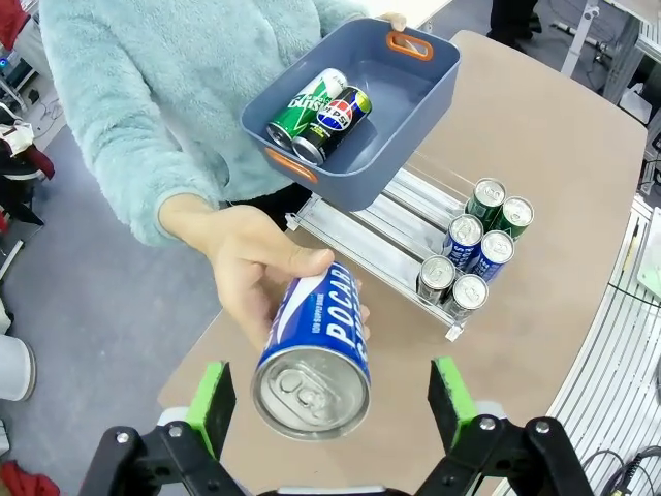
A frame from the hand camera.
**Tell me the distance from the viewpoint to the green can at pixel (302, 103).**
About 48.2 cm

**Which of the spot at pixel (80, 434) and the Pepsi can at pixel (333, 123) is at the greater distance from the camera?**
The spot at pixel (80, 434)

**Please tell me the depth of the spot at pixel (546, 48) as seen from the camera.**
About 194.7 cm

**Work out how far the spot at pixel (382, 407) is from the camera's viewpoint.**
About 58.5 cm

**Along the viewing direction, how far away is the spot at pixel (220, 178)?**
About 63.8 cm

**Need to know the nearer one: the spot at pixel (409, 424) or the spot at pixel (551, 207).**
The spot at pixel (409, 424)

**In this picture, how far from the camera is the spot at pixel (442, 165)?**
About 72.6 cm

